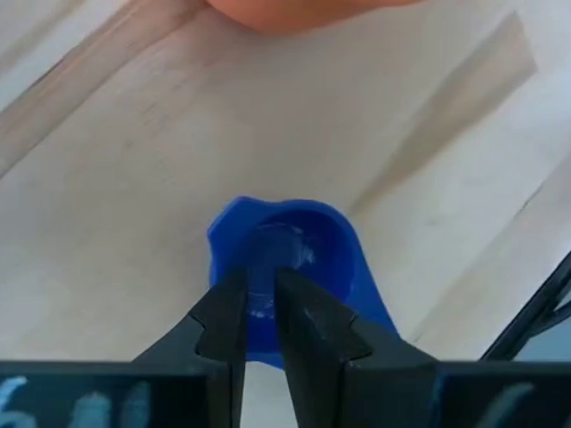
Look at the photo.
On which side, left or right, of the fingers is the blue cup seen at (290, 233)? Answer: Right
